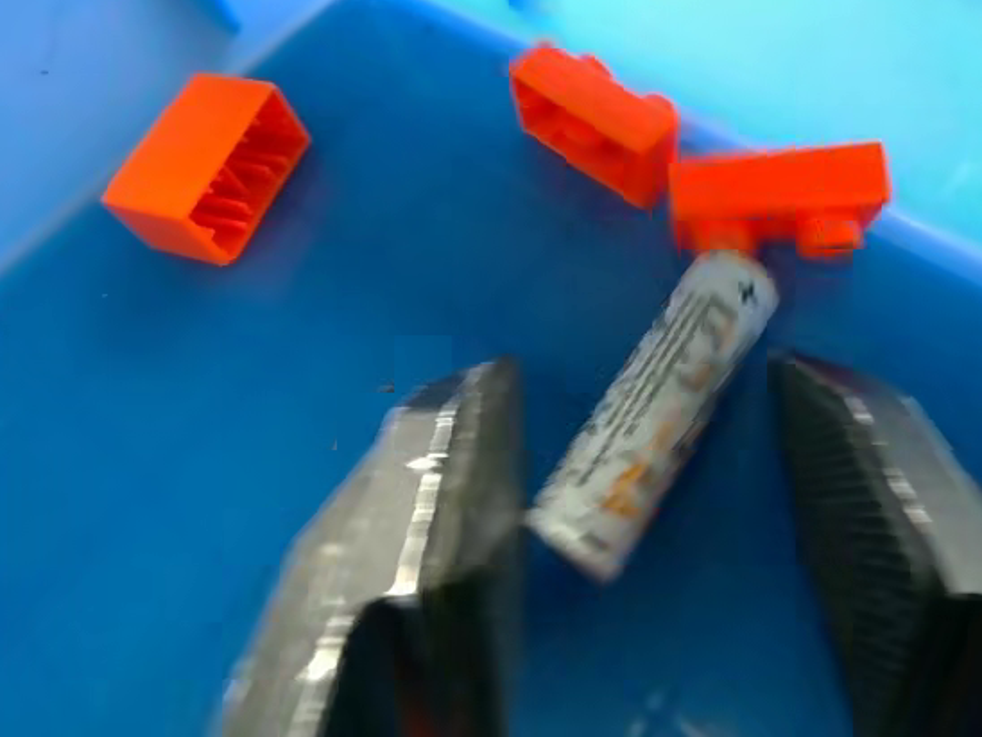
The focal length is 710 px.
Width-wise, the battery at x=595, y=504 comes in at 1.3 cm.
